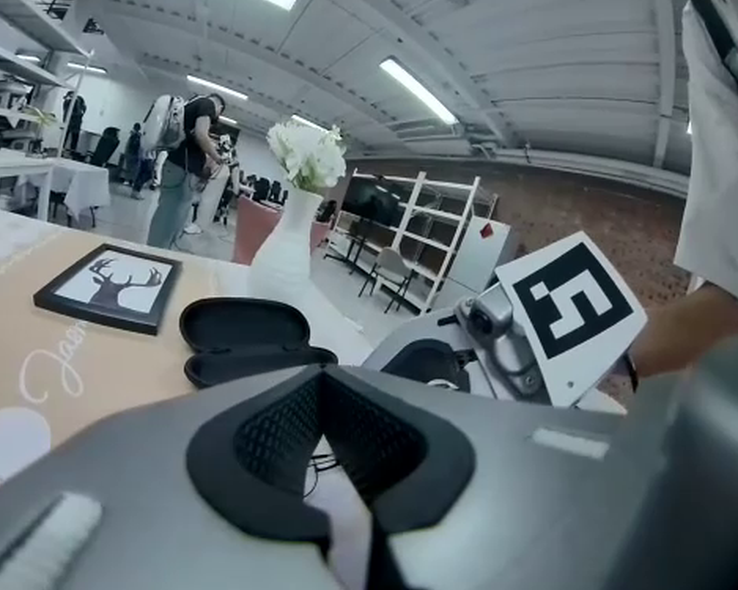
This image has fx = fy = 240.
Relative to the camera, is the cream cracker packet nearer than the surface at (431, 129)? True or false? No cream cracker packet in view, so I can't say.
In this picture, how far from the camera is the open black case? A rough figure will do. 0.3 meters from the camera.
